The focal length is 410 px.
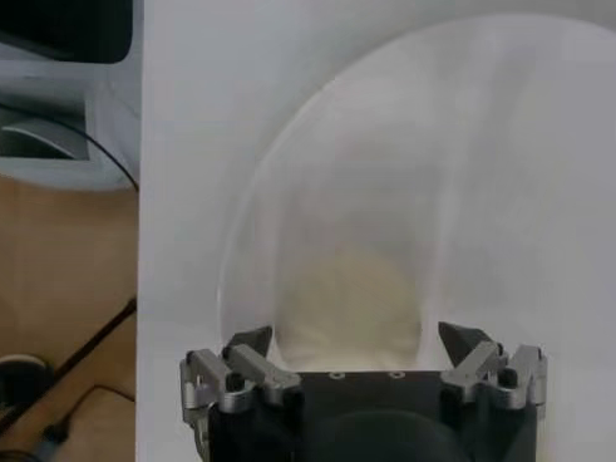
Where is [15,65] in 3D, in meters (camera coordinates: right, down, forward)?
(-0.484, -0.274, 0.723)

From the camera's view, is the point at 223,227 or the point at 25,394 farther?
the point at 25,394

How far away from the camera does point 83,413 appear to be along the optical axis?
40.15 inches

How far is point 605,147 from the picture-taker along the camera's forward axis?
0.723ft

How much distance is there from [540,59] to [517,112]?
2.9 centimetres

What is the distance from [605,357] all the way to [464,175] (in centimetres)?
14.0

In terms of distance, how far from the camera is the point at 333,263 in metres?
0.23

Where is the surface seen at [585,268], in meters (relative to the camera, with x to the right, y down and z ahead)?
(0.163, 0.022, 0.229)

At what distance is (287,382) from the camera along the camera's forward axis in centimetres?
15.1

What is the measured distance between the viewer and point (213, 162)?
0.24 meters

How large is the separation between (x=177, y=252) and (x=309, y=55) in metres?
0.14

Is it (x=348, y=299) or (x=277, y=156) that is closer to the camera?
(x=277, y=156)

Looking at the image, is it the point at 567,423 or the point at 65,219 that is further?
the point at 65,219

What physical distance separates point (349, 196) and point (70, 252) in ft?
3.16

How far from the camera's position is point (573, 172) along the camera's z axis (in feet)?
0.74

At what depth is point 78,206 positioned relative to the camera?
3.245 ft

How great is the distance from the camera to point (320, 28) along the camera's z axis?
0.766ft

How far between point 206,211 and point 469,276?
0.16m

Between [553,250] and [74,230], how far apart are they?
1.02 m

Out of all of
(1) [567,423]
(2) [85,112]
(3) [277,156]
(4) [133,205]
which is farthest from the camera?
(4) [133,205]

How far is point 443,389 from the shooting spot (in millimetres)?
148

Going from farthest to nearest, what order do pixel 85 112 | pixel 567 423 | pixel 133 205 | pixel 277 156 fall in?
pixel 133 205 → pixel 85 112 → pixel 567 423 → pixel 277 156

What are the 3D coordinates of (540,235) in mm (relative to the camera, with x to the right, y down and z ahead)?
(135, 2, 229)
